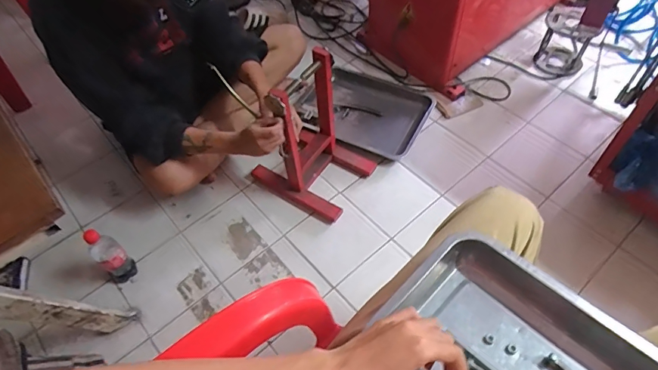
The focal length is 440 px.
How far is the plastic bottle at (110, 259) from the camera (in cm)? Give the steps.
Opposite edges: (86, 229), (130, 278)
True size ≈ 15.8 cm
Apparent size = √((130 − 86)² + (278 − 229)²) = 66 px
Distance from the camera = focal length × true size / apparent size = 440 × 15.8 / 66 = 105.3 cm
